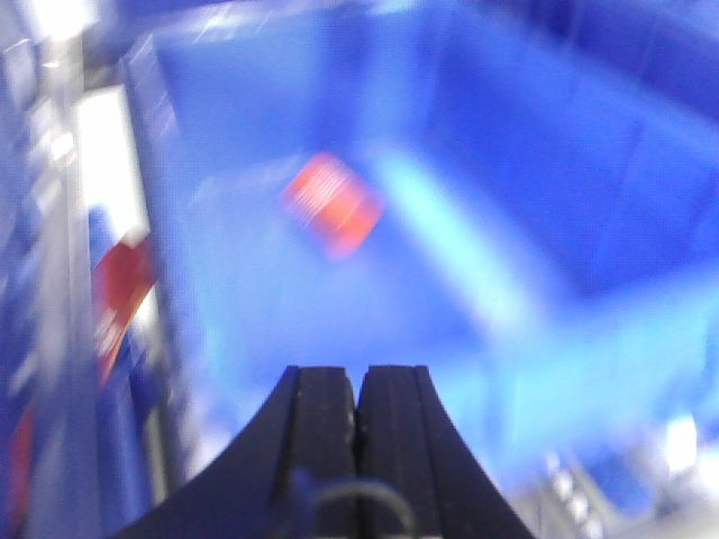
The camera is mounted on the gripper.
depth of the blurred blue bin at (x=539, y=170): 47 centimetres
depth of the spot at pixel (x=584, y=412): 27 centimetres
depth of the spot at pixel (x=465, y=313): 44 centimetres
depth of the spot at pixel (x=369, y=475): 8 centimetres
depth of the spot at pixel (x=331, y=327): 43 centimetres
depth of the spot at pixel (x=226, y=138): 54 centimetres
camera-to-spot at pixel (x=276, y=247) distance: 49 centimetres
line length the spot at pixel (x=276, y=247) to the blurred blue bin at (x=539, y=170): 23 centimetres
